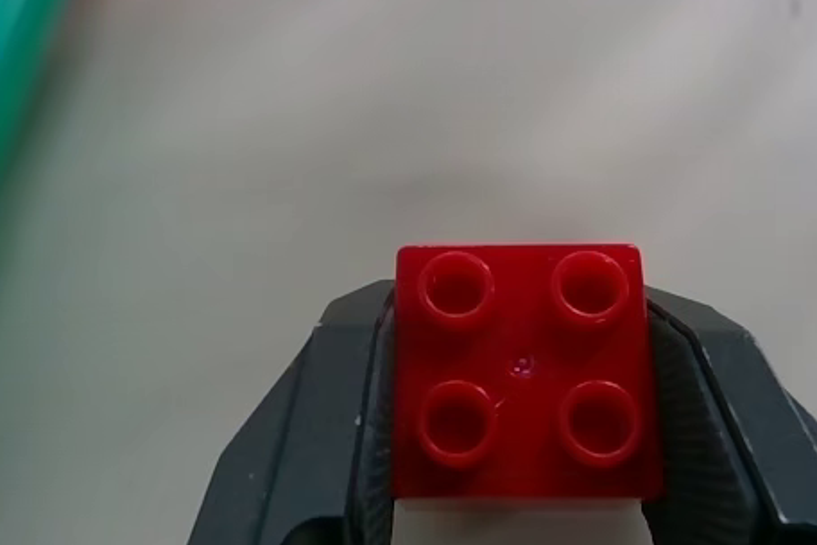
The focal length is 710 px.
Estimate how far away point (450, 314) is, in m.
0.083
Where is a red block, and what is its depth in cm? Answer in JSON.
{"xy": [524, 357], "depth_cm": 8.3}
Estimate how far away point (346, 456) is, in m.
0.061
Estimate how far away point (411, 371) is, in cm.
8.3
